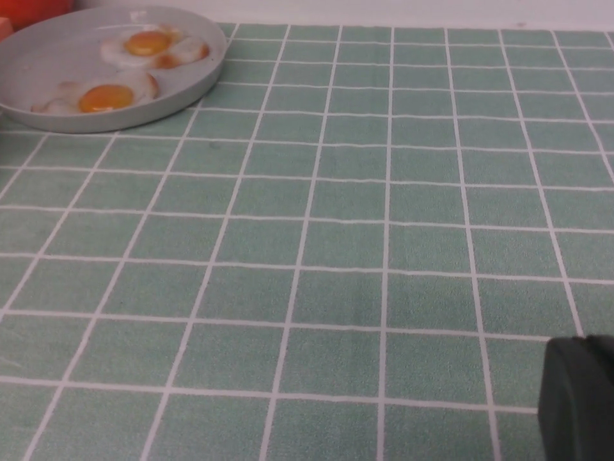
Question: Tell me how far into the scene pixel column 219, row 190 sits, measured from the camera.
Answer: 375 mm.

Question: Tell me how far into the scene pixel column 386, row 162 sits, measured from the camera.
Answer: 389 mm.

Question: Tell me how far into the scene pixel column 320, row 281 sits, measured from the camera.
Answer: 312 mm.

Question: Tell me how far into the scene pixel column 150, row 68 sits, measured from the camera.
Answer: 490 mm.

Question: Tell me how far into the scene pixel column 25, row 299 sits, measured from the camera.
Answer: 315 mm.

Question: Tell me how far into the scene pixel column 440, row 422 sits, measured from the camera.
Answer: 246 mm.

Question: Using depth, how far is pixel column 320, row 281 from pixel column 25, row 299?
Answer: 153 mm.

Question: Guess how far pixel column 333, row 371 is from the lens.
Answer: 269 mm.

